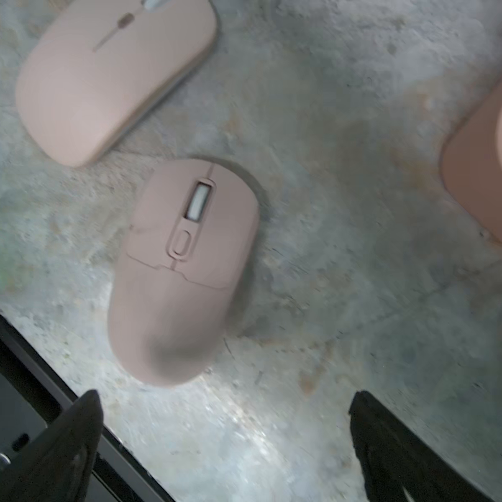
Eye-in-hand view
What sign is the flat pink mouse at [114, 73]'s horizontal offset from centre if leftward counts as positive, negative or positive?
A) negative
B) positive
B
Picture a shutter sliding down over the image from the top. Which gets covered first: the flat pink mouse at [114, 73] or the rounded pink mouse at [184, 269]?
A) the rounded pink mouse
B) the flat pink mouse
B
If the flat pink mouse at [114, 73] were slid left in the camera's view with the gripper held still, would the two get closer?
A) no
B) yes
A
